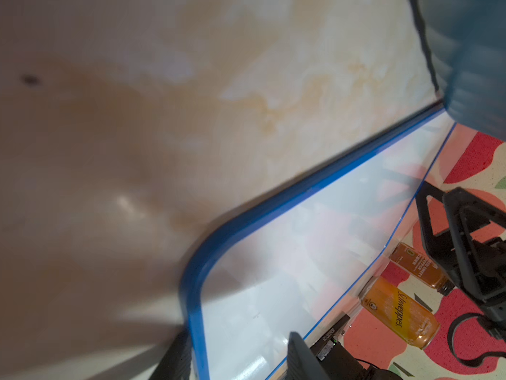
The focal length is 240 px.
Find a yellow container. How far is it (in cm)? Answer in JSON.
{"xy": [406, 317], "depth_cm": 41.0}
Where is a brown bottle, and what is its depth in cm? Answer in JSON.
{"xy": [406, 257], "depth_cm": 48.1}
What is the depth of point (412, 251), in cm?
47.8
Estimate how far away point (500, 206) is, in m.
0.486
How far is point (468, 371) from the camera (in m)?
0.525
